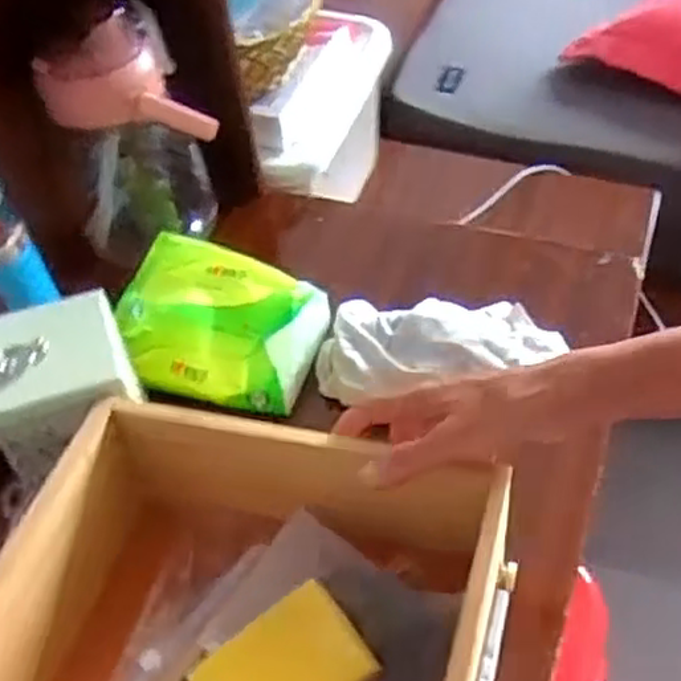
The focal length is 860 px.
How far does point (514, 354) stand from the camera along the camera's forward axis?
2.020 ft

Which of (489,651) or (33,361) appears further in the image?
(33,361)

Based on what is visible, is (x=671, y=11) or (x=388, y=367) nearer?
(x=388, y=367)

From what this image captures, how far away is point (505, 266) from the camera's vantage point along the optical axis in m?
0.74

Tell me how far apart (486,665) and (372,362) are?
23.0 cm

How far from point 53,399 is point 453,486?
0.24 meters

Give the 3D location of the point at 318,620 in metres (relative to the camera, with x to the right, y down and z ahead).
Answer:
(-0.011, 0.151, 0.463)

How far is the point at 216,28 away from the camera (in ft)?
2.29

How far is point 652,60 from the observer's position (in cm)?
119.0

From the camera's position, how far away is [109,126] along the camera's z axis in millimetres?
656

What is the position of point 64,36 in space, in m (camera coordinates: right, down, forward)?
(-0.186, -0.209, 0.649)

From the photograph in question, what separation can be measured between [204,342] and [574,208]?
0.58 metres

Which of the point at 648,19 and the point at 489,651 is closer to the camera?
the point at 489,651

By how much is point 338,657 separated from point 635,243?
74.9 centimetres

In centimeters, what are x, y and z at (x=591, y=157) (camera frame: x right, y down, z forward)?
(35.5, -25.9, 119.3)

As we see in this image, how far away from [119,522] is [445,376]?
232mm

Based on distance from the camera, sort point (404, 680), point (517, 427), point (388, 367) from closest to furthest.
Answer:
point (517, 427), point (404, 680), point (388, 367)

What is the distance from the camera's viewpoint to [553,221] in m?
1.04

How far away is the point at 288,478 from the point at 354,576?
0.07 m

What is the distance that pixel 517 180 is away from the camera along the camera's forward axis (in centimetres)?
103.7

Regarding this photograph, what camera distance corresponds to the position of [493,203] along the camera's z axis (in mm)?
1029

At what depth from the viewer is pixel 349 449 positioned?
1.640 feet

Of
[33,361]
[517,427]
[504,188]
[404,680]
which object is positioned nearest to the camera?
[517,427]
